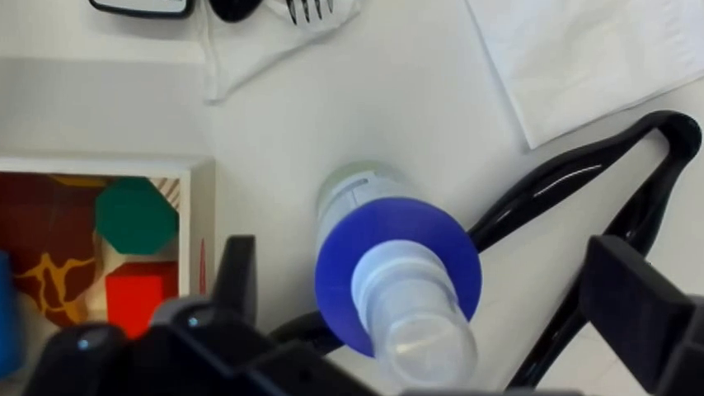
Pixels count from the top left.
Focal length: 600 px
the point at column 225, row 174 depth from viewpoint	32 centimeters
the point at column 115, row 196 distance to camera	27 centimeters
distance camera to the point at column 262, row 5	30 centimeters
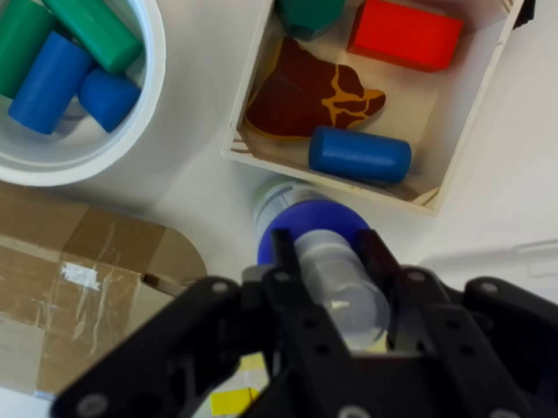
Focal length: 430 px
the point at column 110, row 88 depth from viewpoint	27 centimeters
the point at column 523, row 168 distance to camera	32 centimeters
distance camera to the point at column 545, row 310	11 centimeters
